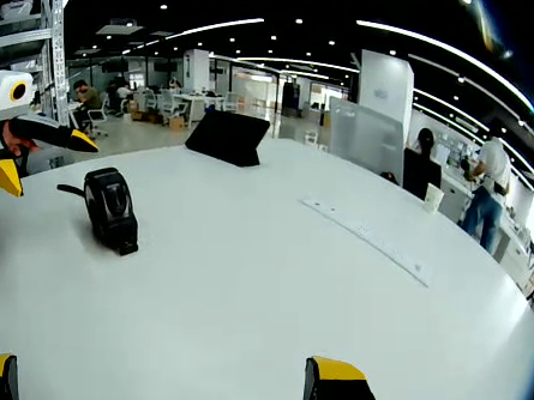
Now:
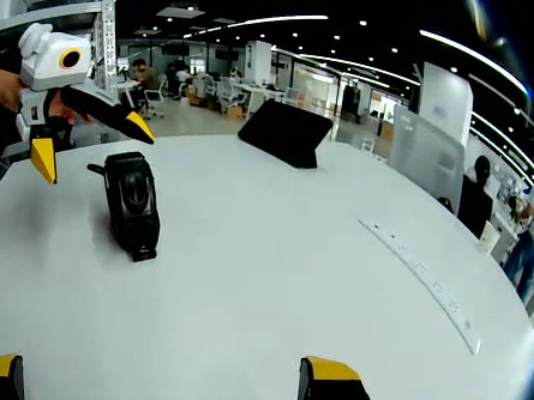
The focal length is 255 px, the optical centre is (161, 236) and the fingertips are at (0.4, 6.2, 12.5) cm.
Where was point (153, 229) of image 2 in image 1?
[132, 227]
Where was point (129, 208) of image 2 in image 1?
[112, 213]
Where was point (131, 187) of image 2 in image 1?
[113, 195]
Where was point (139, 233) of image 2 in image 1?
[121, 232]
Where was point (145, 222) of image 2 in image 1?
[125, 223]
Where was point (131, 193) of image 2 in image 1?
[114, 200]
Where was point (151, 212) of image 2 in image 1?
[129, 214]
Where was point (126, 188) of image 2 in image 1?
[109, 196]
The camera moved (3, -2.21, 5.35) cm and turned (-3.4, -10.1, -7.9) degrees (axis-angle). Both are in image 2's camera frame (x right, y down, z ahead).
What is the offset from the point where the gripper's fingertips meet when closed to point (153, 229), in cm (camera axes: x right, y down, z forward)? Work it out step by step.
Match in image 1: (132, 227)
Lens distortion: small
With the camera's turn undone = (132, 227) rotated by (3.4, 10.1, 7.9) degrees = (180, 211)
Shift in x = 180 − 153 = 27 px
Pixels from centre = 180 − 161 = 19 px
Depth = (focal length × move right − pixels from centre × move ahead) / shift = (255 × 3 − 19 × 5.35) / 27 = (765 − 101.65) / 27 = 663.35 / 27 = 24.6 cm
Right of the camera = (x − centre x) × depth / focal length = (153 − 161) × 24.6 / 255 = -0.8 cm
Down from the camera = (y − centre y) × depth / focal length = (229 − 236) × 24.6 / 255 = -0.7 cm
From the fingertips = (right, down, depth) − fingertips = (-0.8, -0.7, 24.6) − (0.4, 6.2, 12.5) = (-1.2, -6.9, 12.1) cm
Between the fingers? no
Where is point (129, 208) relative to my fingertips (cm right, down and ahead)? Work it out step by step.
Match in image 1: (112, 213)
Lens distortion: small
With the camera's turn undone = (112, 213) rotated by (3.4, 10.1, 7.9) degrees = (162, 195)
Shift in x = 162 − 129 = 33 px
Pixels from centre = 162 − 161 = 1 px
Depth = (focal length × move right − pixels from centre × move ahead) / shift = (255 × 3 − 1 × 5.35) / 33 = (765 − 5.35) / 33 = 759.65 / 33 = 23.0 cm
Right of the camera = (x − centre x) × depth / focal length = (129 − 161) × 23.0 / 255 = -2.9 cm
Down from the camera = (y − centre y) × depth / focal length = (208 − 236) × 23.0 / 255 = -2.5 cm
From the fingertips = (right, down, depth) − fingertips = (-2.9, -2.5, 23.0) − (0.4, 6.2, 12.5) = (-3.3, -8.7, 10.5) cm
Between the fingers? no
